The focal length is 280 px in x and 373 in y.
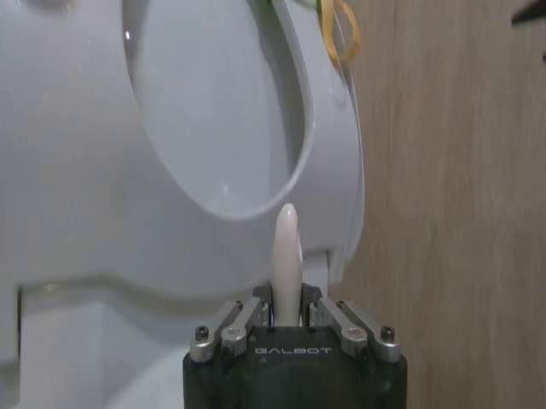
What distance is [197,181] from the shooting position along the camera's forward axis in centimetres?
30.3

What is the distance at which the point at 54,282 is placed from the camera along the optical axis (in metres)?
0.182

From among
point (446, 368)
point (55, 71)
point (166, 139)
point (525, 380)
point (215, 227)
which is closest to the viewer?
point (55, 71)

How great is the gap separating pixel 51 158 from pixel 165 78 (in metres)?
0.155

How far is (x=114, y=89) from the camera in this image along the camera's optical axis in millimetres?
192

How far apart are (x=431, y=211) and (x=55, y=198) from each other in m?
0.651

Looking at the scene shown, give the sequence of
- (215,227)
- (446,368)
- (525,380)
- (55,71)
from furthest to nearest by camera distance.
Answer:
(446,368)
(525,380)
(215,227)
(55,71)

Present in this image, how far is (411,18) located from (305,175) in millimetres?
558

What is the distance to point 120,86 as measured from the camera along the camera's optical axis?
196mm

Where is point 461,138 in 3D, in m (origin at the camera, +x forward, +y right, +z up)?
(0.566, 0.387, 0.106)

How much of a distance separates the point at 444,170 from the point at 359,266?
0.275m

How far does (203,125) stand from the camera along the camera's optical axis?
0.318 metres

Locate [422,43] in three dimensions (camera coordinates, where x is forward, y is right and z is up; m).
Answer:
(0.640, 0.346, 0.285)

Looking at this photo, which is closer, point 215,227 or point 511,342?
point 215,227

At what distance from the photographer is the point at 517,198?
1.615ft

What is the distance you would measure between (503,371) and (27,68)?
71.1 centimetres

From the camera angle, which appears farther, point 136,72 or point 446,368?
point 446,368

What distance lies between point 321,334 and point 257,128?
264 millimetres

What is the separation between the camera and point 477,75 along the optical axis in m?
0.549

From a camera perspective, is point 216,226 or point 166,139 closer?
point 216,226

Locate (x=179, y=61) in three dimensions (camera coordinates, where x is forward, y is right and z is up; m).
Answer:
(0.310, -0.105, 0.122)

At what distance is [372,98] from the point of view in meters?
0.741

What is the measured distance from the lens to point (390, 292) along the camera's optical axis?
67.6cm
